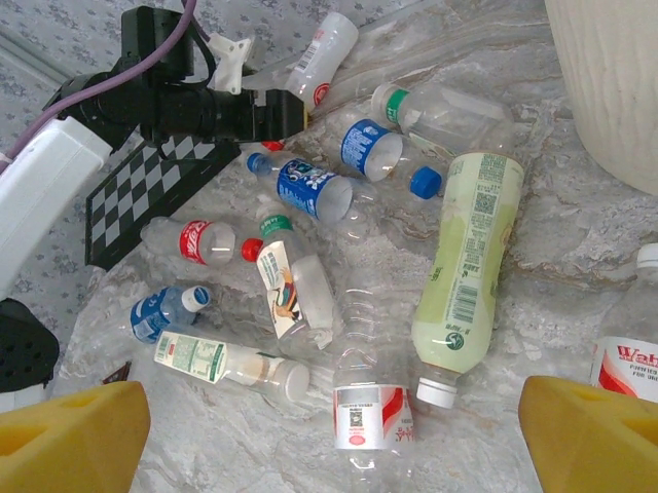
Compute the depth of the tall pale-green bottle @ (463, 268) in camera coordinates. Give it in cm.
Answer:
That's 32 centimeters.
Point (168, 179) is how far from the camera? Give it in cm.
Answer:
Depth: 67 centimeters.
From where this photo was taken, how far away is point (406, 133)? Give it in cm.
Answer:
About 45 centimeters.
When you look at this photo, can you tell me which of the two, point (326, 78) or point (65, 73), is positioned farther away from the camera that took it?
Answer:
The farther one is point (65, 73).
